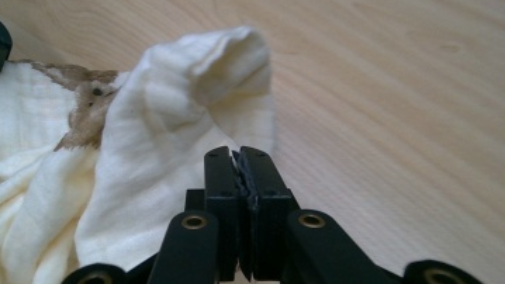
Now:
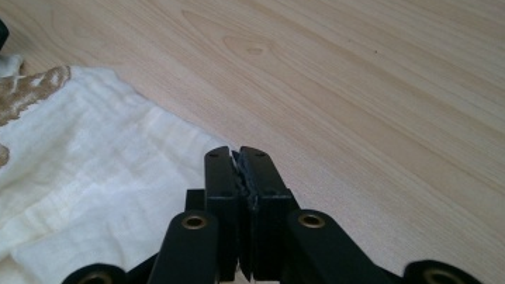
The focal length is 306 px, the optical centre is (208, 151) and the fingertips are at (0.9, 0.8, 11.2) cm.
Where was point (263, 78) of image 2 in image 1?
[466, 79]
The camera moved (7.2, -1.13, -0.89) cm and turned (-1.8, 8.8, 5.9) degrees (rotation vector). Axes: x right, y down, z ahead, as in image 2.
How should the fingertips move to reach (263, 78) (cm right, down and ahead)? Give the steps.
Same point in image 1: (466, 79)
Lens distortion: small
Without the rotation = (466, 79) rotated by (1.8, -8.8, -5.9) degrees = (388, 55)
Shift in x = 388 − 263 = 125 px
Pixels from centre = 388 − 208 = 180 px
Depth = (focal length × move right − pixels from centre × move ahead) ÷ shift = (306 × 7.2 − 180 × (-0.89)) ÷ 125 = (2203.2 − (-160.2)) ÷ 125 = 2363.4 ÷ 125 = 18.9 cm
Right of the camera = (x − centre x) × depth ÷ focal length = (263 − 208) × 18.9 ÷ 306 = 3.4 cm
Down from the camera = (y − centre y) × depth ÷ focal length = (78 − 151) × 18.9 ÷ 306 = -4.5 cm
Offset = (right, down, depth) − fingertips = (3.4, -4.5, 18.9) − (0.9, 0.8, 11.2) = (2.5, -5.3, 7.7) cm
Would closing now pinch that exact spot? no
